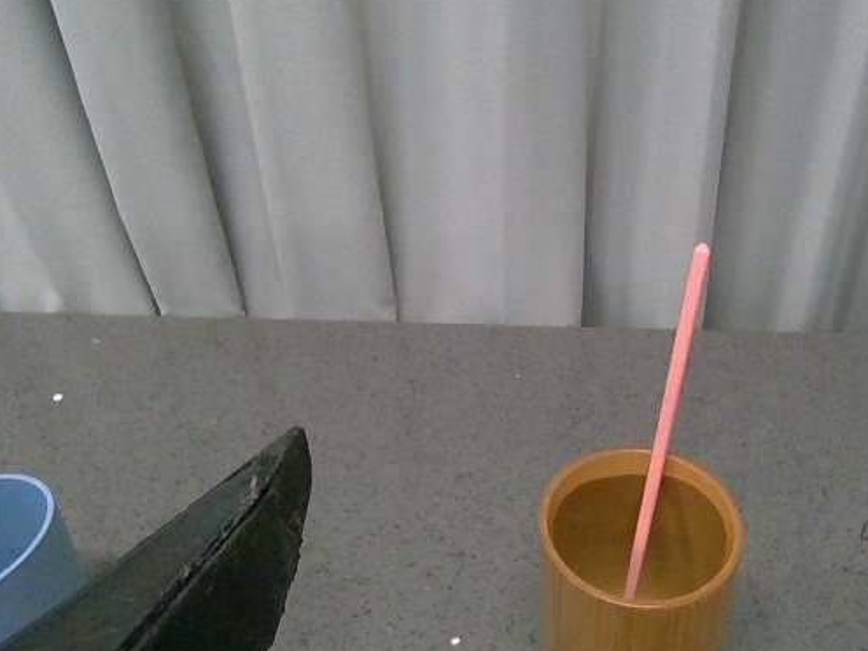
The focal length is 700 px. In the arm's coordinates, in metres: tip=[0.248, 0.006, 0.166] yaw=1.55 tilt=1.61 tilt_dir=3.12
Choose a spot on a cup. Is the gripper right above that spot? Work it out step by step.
Cup: pixel (648, 648)
Going straight down, the gripper lands: below the picture
Gap right in the picture ≈ 0.034 m
Gap up in the picture ≈ 0.092 m
Picture right, in the arm's axes = (cos(yaw), sin(yaw)) = (cos(1.55), sin(1.55)) = (0.021, 1.000)
Picture up, in the arm's axes = (-sin(yaw), cos(yaw)) = (-1.000, 0.021)
Move = gap right · picture right + gap up · picture up = 0.034 · (0.021, 1.000) + 0.092 · (-1.000, 0.021) = (-0.091, 0.036) m
Target = tip + move = (0.248, 0.006) + (-0.091, 0.036) = (0.157, 0.042) m
Length of the move = √((-0.091)² + 0.036²) = 0.098 m
Lined up (within 0.02 m)? 0.098 ≥ 0.02, so no
